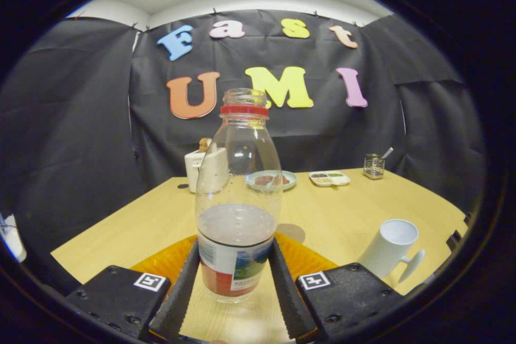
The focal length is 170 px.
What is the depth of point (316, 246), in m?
0.26
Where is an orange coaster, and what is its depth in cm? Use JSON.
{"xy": [160, 263], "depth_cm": 9.4}
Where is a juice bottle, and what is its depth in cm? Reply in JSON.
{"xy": [236, 205], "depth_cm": 9.9}
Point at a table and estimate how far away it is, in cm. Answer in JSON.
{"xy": [338, 211], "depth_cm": 36.5}
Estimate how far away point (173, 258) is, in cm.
10.4
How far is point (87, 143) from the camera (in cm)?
64.2
